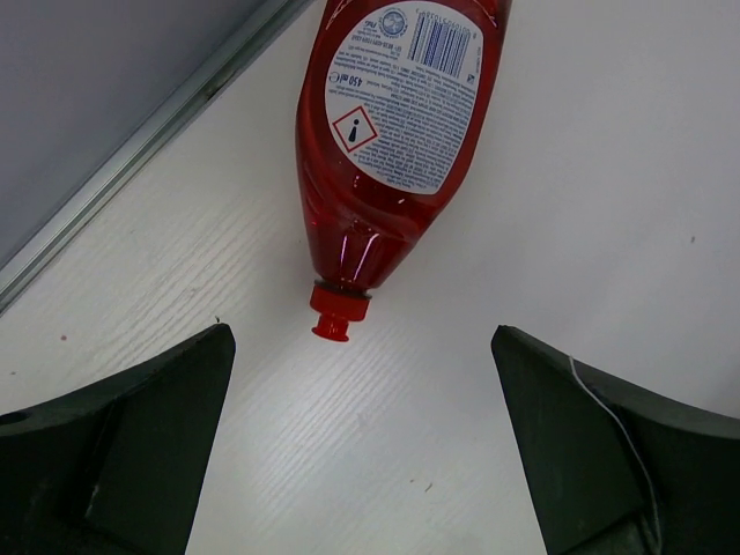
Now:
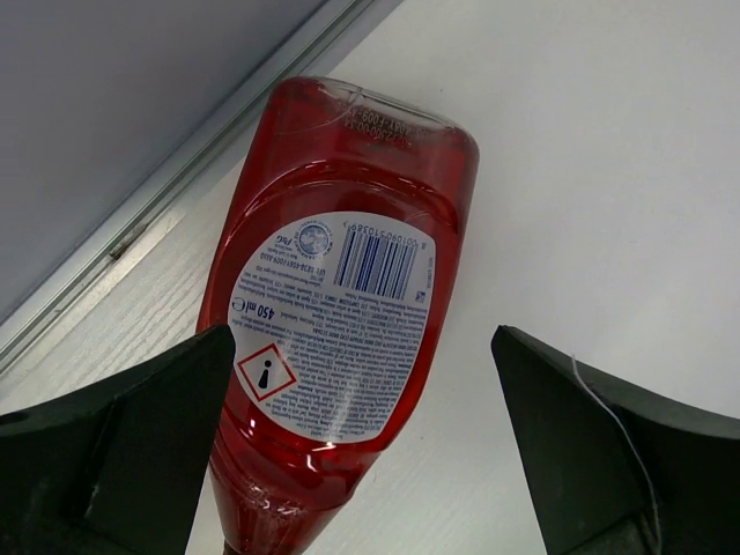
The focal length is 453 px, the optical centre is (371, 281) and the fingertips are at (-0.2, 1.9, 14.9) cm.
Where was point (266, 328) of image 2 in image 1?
[355, 93]
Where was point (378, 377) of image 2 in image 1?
[438, 140]
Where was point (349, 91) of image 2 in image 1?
out of view
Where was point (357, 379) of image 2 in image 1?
[423, 139]
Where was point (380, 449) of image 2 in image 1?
[438, 207]
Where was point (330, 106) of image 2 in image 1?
out of view
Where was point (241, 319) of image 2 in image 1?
[335, 88]
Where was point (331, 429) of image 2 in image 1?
[402, 179]
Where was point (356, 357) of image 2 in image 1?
[422, 120]
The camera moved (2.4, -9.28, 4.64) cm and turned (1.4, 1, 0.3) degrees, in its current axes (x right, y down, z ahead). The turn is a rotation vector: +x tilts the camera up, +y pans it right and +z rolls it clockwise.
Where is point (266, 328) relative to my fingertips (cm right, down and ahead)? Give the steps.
Match in image 1: (355, 93)
Lens distortion: small
Corrected for the turn = (355, 93) rotated by (-1.4, -1, -0.3) degrees = (346, 106)
Shift in y = 106 - 328 = -222 px
Pixels from centre = 106 - 281 = -175 px
Depth = (focal length · move down - pixels from centre · move ahead) / shift = (453 · (-9.28) - (-175) · 4.64) / (-222) = (-4203.84 - (-812)) / (-222) = -3391.84 / (-222) = 15.3 cm
Right of the camera = (x - centre x) · depth / focal length = (266 - 371) · 15.3 / 453 = -3.5 cm
Down from the camera = (y - centre y) · depth / focal length = (328 - 281) · 15.3 / 453 = 1.6 cm
Offset = (right, down, depth) - fingertips = (-3.5, 1.6, 15.3) - (-0.2, 1.9, 14.9) = (-3.3, -0.3, 0.4) cm
Would the fingertips close on that exact spot? maybe
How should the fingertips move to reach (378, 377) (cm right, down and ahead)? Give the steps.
Match in image 1: (438, 140)
Lens distortion: small
Corrected for the turn = (438, 140) rotated by (-1.4, -1, -0.3) degrees = (429, 152)
Shift in y = 152 - 377 = -225 px
Pixels from centre = 152 - 281 = -129 px
Depth = (focal length · move down - pixels from centre · move ahead) / shift = (453 · (-9.28) - (-129) · 4.64) / (-225) = (-4203.84 - (-598.56)) / (-225) = -3605.28 / (-225) = 16.0 cm
Right of the camera = (x - centre x) · depth / focal length = (378 - 371) · 16.0 / 453 = 0.2 cm
Down from the camera = (y - centre y) · depth / focal length = (377 - 281) · 16.0 / 453 = 3.4 cm
Offset = (right, down, depth) - fingertips = (0.2, 3.4, 16.0) - (-0.2, 1.9, 14.9) = (0.4, 1.5, 1.1) cm
Would the fingertips close on that exact spot? maybe
